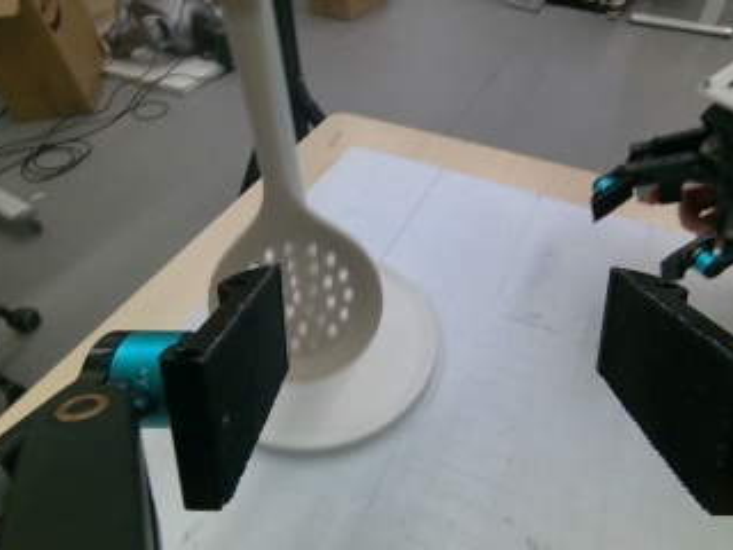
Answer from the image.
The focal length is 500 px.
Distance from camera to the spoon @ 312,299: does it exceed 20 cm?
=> yep
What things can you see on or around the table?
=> A slotted spoon, a round plate, white paper, another gripper, cables and cardboard boxes.
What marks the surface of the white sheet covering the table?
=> It has faint straight lines or creases and some light grey smudges.
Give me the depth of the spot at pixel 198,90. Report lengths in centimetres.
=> 209 cm
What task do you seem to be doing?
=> I seem to be handling a kitchen utensil at a pale round plate on the table.
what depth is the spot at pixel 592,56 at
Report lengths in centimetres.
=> 225 cm
